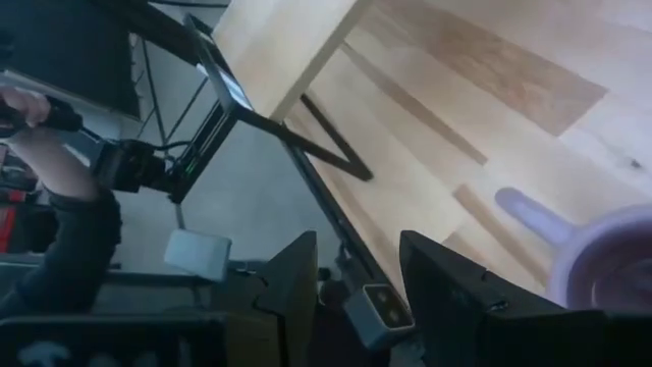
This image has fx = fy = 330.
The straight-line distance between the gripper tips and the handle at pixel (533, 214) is 11.2cm.
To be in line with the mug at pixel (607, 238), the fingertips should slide 11.3cm right.
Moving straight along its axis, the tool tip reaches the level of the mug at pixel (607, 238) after 3.2cm.
